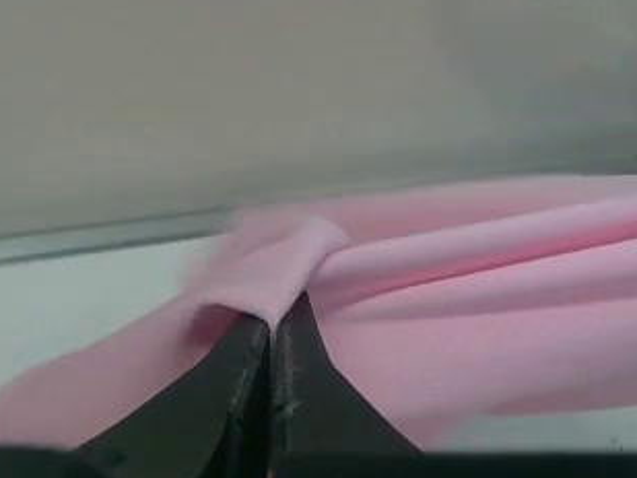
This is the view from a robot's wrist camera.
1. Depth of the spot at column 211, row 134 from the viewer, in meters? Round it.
approx. 0.71 meters
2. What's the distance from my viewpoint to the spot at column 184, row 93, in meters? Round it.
approx. 0.66 meters
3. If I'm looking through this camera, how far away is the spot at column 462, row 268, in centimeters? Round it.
approx. 17 centimeters
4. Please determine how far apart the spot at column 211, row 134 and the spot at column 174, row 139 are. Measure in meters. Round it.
approx. 0.03 meters
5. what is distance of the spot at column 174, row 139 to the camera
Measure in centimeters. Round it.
approx. 70 centimeters
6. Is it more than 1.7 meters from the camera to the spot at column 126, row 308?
nope
